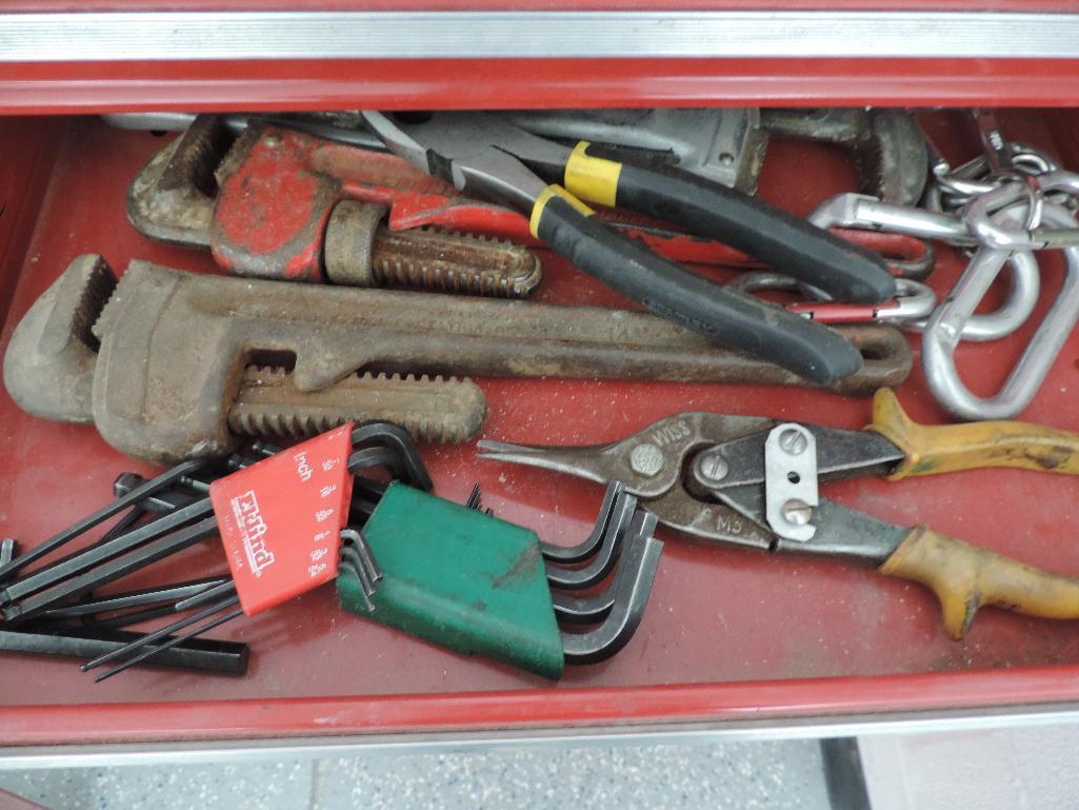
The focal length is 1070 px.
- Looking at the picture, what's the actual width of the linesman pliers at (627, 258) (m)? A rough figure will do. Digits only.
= 0.05
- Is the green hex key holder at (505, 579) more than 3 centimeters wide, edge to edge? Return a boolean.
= true
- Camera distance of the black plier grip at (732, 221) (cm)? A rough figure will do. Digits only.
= 43
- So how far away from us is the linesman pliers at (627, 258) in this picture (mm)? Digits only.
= 423
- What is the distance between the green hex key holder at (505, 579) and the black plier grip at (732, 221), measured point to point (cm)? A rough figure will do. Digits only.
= 17
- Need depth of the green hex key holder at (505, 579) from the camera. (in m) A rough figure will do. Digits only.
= 0.40
